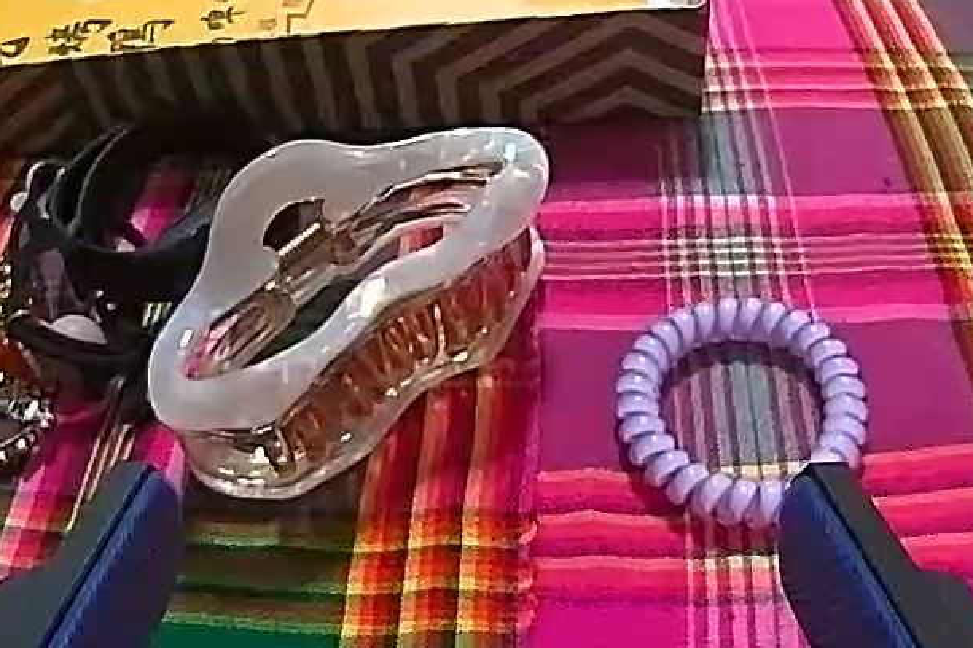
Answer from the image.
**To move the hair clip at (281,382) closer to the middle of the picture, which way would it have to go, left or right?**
right

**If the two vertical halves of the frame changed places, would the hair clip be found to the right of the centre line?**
yes

